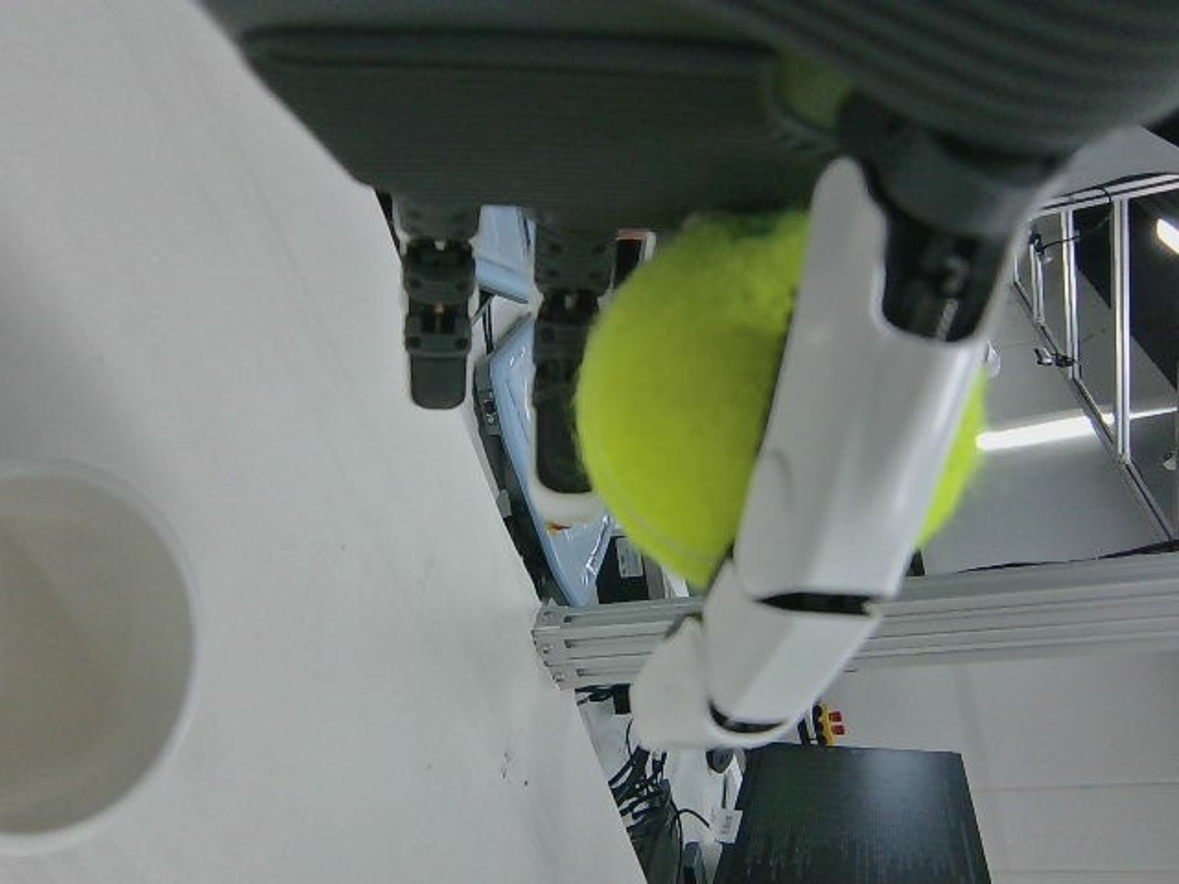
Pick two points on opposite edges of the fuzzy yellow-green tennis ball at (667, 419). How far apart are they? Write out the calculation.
True size ≈ 4.5 cm
Edge pixels: (637, 543), (716, 219)
Size in pixels = √((716 - 637)² + (543 - 219)²) = 333 px
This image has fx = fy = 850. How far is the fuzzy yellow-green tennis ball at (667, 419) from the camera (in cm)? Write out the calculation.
Depth = focal length × true size / size in pixels = 850 × 4.5 / 333 = 11.5 cm
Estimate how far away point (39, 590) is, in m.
0.279
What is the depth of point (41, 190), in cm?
33.3
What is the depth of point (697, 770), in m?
1.444
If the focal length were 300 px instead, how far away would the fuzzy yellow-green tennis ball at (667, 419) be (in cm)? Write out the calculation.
Depth = focal length × true size / size in pixels = 300 × 4.5 / 333 = 4.1 cm
